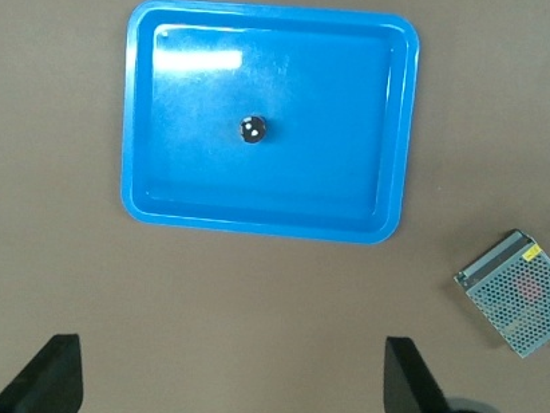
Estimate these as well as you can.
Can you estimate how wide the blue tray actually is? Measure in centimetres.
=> 33.0 centimeters wide.
